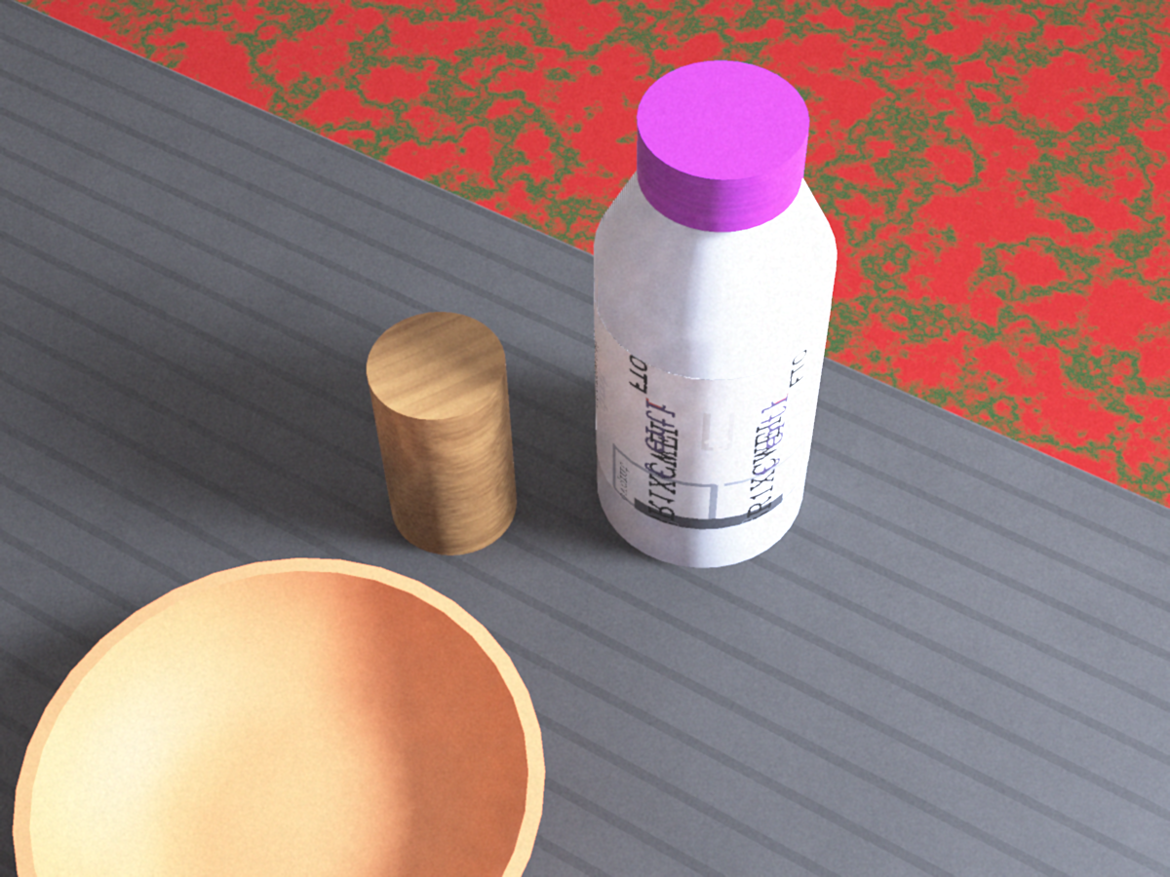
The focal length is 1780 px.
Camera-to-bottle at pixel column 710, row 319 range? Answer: About 322 mm.
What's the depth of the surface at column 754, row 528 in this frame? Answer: 377 mm, roughly.
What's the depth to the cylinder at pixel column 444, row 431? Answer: Maybe 352 mm.
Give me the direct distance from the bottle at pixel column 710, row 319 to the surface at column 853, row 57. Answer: Roughly 1481 mm in a straight line.
